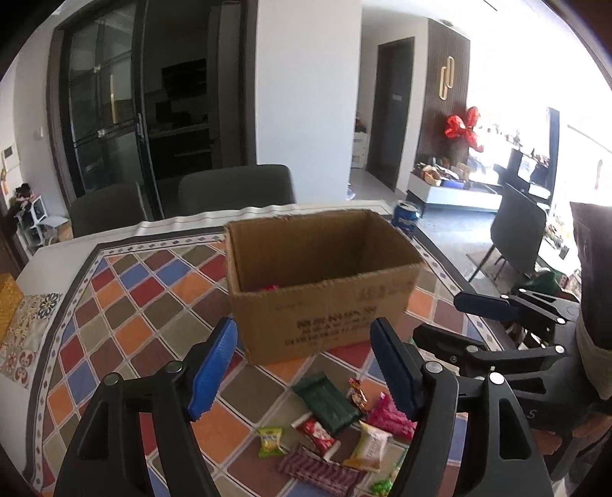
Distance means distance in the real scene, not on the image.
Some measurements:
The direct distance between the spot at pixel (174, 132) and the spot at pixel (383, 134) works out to 298.2 centimeters.
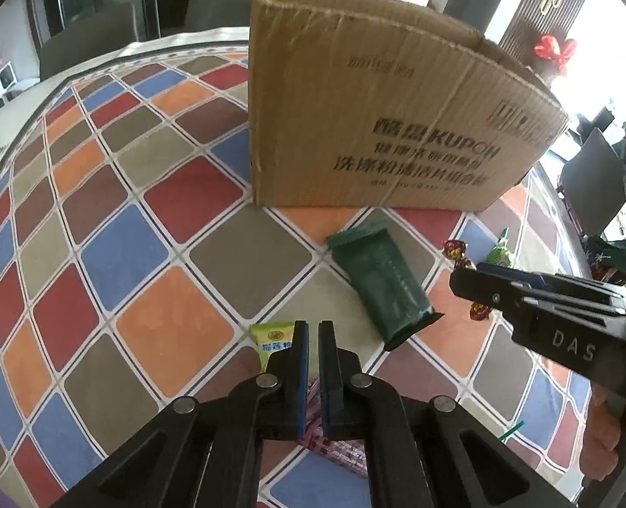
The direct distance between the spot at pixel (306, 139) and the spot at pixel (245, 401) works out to 12.9 centimeters.
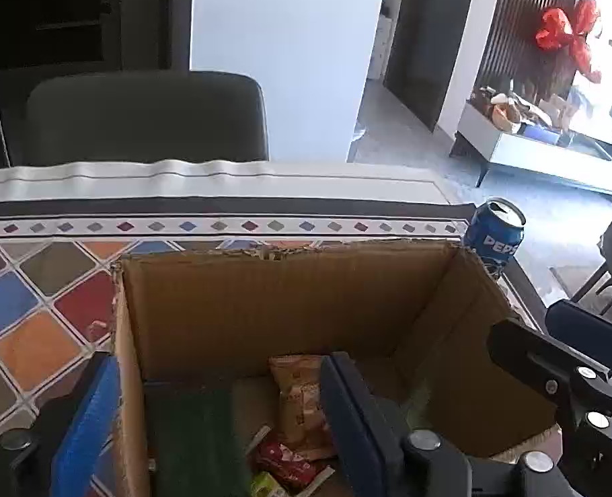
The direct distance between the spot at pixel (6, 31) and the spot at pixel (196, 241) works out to 317.2 centimeters.
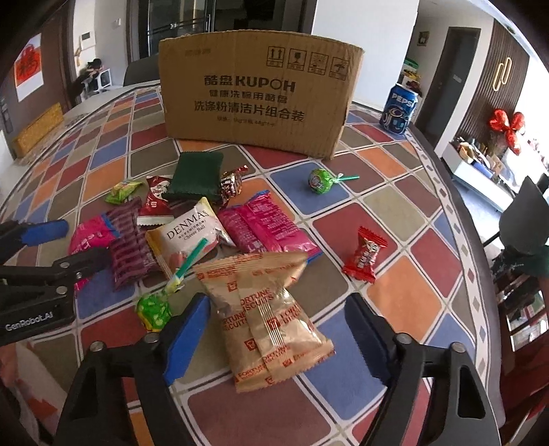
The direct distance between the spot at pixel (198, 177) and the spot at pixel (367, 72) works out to 137.2 centimeters.
